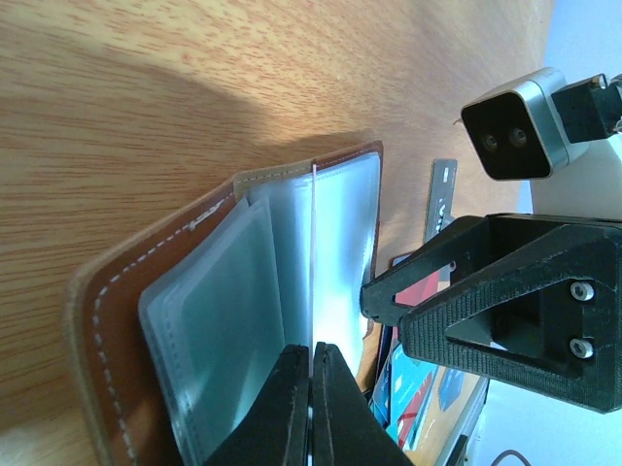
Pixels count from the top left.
depth reading for the surface at column 294, row 155:
13.4 centimetres
depth reading for the surface at column 267, row 344:
11.9 centimetres
depth reading for the surface at column 120, row 38:
7.9 centimetres
